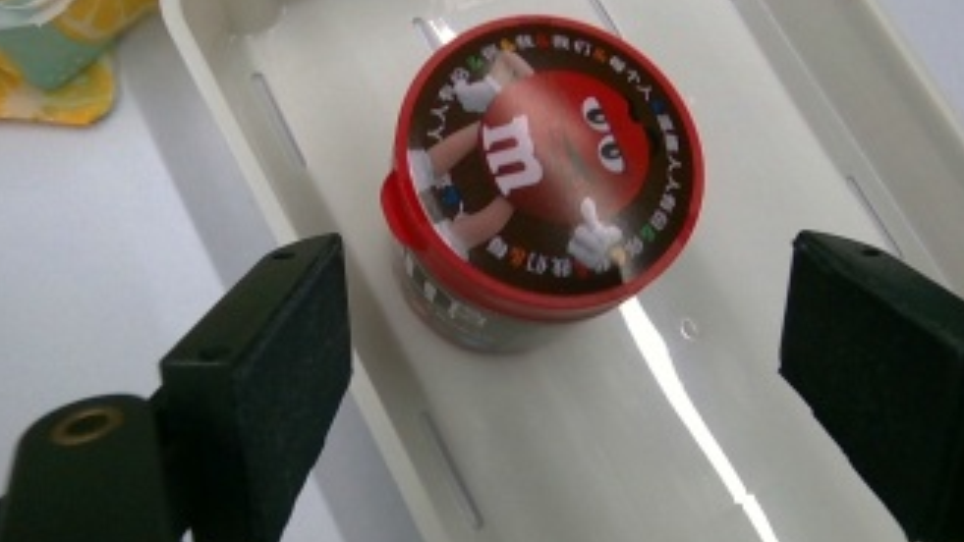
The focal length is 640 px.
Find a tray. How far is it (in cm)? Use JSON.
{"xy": [620, 455], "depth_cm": 19.1}
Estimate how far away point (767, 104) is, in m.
0.240
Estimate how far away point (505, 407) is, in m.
0.188
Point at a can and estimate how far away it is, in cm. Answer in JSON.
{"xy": [540, 198], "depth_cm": 12.4}
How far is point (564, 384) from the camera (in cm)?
19.3
